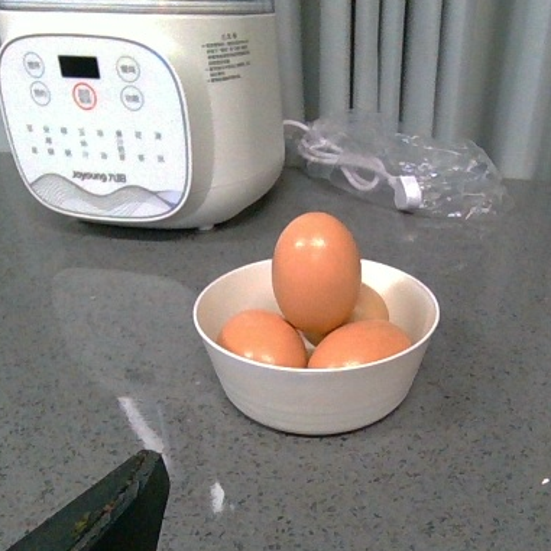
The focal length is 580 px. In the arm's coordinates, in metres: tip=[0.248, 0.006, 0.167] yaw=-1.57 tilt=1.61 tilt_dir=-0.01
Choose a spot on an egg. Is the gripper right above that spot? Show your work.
Egg: at (315, 272)
Spot straight below the gripper: below the picture
Offset right in the picture ≈ -0.021 m
Offset up in the picture ≈ 0.170 m
Picture right, in the arm's axes = (cos(yaw), sin(yaw)) = (cos(-1.57), sin(-1.57)) = (0.001, -1.000)
Picture up, in the arm's axes = (-sin(yaw), cos(yaw)) = (1.000, 0.001)
Move = offset right · picture right + offset up · picture up = -0.021 · (0.001, -1.000) + 0.170 · (1.000, 0.001) = (0.170, 0.021) m
New position = tip + move = (0.248, 0.006) + (0.170, 0.021) = (0.418, 0.027) m
Distance to move = √(0.170² + 0.021²) = 0.171 m
Lined up (within 0.02 m)? 0.171 ≥ 0.02, so no
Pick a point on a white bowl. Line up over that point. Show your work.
White bowl: at (315, 398)
Spot straight below the gripper: below the picture
Offset right in the picture ≈ -0.021 m
Offset up in the picture ≈ 0.128 m
Picture right, in the arm's axes = (cos(yaw), sin(yaw)) = (cos(-1.57), sin(-1.57)) = (0.001, -1.000)
Picture up, in the arm's axes = (-sin(yaw), cos(yaw)) = (1.000, 0.001)
Move = offset right · picture right + offset up · picture up = -0.021 · (0.001, -1.000) + 0.128 · (1.000, 0.001) = (0.128, 0.021) m
New position = tip + move = (0.248, 0.006) + (0.128, 0.021) = (0.376, 0.027) m
Distance to move = √(0.128² + 0.021²) = 0.130 m
Already lined up (within 0.02 m)? 0.130 ≥ 0.02, so no
